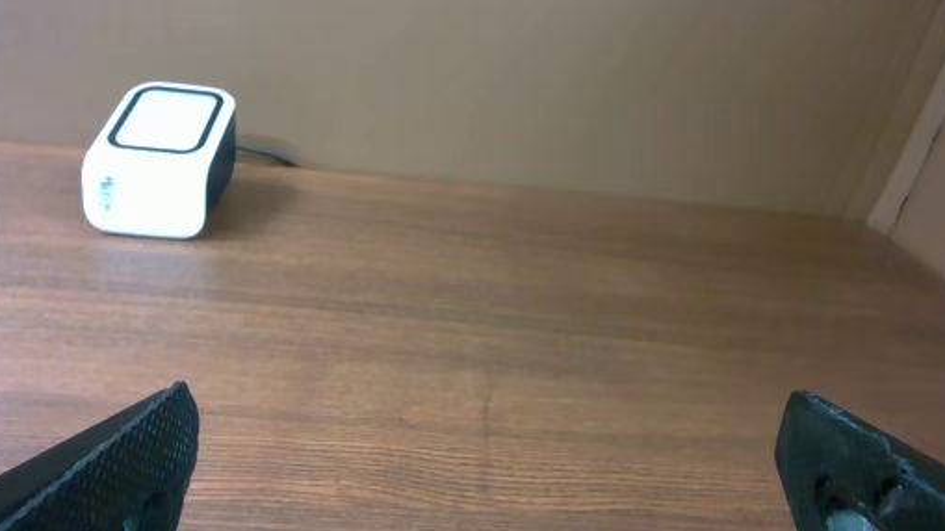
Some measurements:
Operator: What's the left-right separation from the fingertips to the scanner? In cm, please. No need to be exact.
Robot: 25 cm to the left.
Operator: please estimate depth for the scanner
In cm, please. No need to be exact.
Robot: 45 cm.
